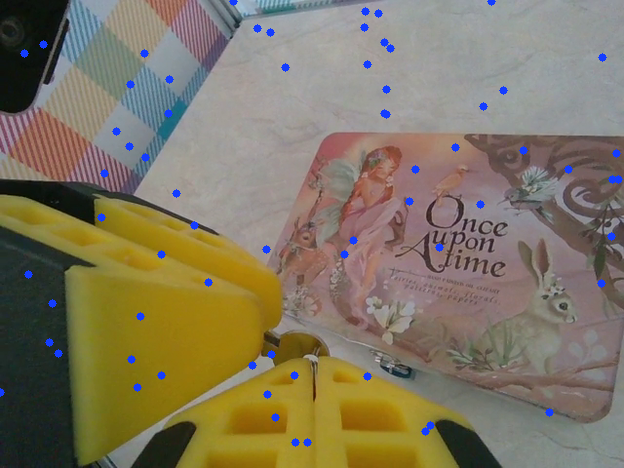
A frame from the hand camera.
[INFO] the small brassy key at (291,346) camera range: 10.4 cm
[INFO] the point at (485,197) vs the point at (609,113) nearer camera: the point at (485,197)
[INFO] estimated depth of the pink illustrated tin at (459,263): 25.9 cm
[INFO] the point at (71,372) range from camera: 6.3 cm
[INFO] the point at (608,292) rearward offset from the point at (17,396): 14.7 cm
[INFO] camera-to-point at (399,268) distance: 27.8 cm
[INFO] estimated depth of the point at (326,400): 7.1 cm
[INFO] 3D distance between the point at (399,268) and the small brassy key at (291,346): 18.8 cm
